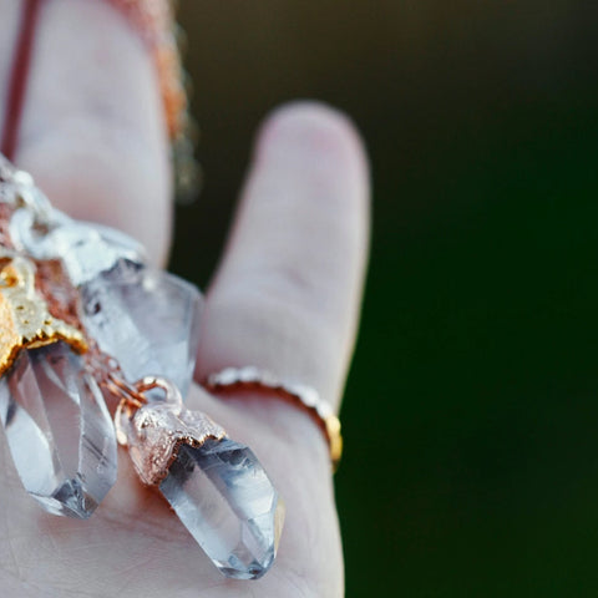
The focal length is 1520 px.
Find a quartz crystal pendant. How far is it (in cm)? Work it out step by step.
Position in the image: (45, 398)
Edge pixels: (3, 270), (85, 517)
Size in the image = √((85 - 3)² + (517 - 270)²) = 260 px
Physical size ≈ 2.8 cm
Depth = focal length × physical size / size in the image = 1520 × 2.8 / 260 = 16.4 cm
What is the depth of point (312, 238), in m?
0.213
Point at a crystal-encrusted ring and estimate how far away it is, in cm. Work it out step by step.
Position in the image: (285, 393)
Edge pixels: (223, 369), (340, 429)
Size in the image = √((340 - 223)² + (429 - 369)²) = 131 px
Physical size ≈ 1.6 cm
Depth = focal length × physical size / size in the image = 1520 × 1.6 / 131 = 18.6 cm
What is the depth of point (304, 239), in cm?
21.2
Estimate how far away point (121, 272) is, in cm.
17.8
